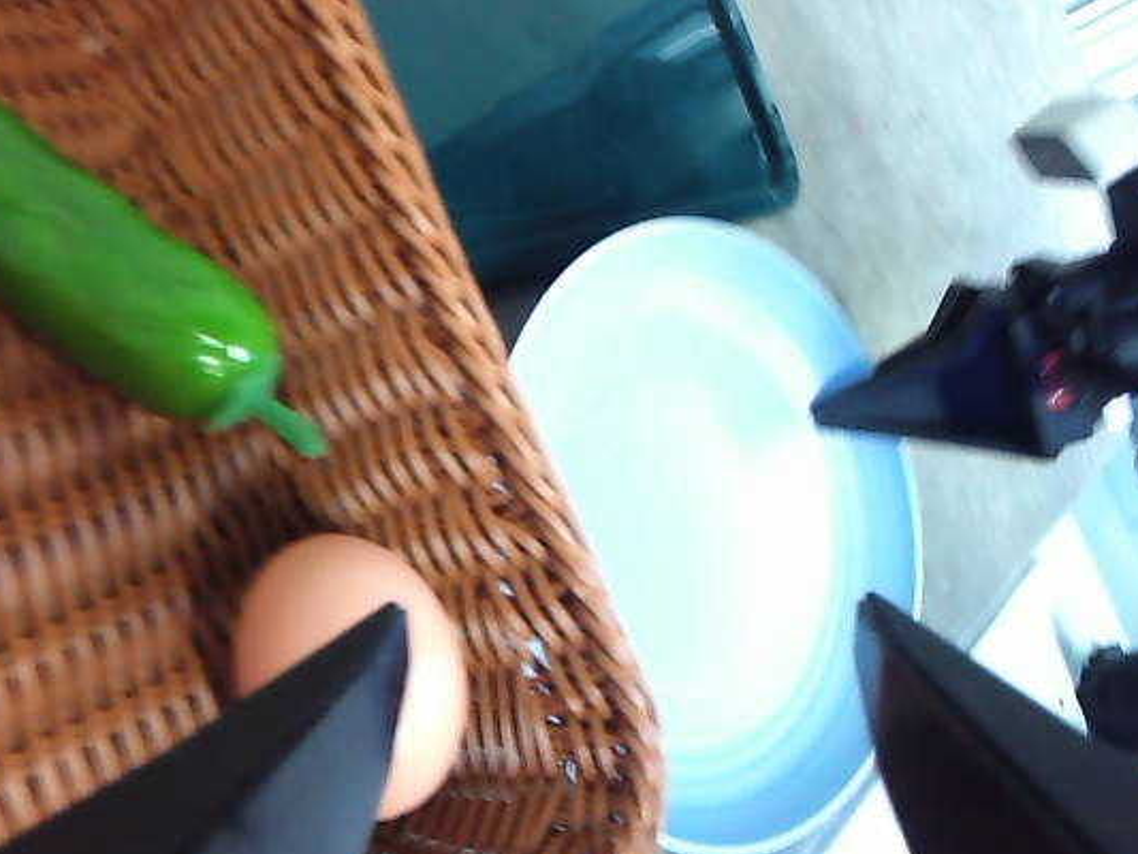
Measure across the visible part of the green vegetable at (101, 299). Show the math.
Physical size ~ 3.0 cm
Opposite edges: (63, 351), (154, 227)
Size in pixels = sqrt((154 - 63)**2 + (351 - 227)**2) = 154 px
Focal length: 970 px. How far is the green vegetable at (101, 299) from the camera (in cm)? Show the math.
Distance from the camera = focal length * physical size / size in pixels = 970 * 3.0 / 154 = 18.9 cm
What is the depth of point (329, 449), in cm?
22.9
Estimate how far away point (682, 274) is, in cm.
35.9
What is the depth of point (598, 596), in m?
0.22
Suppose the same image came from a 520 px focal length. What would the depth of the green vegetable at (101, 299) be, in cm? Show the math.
Distance from the camera = focal length * physical size / size in pixels = 520 * 3.0 / 154 = 10.1 cm
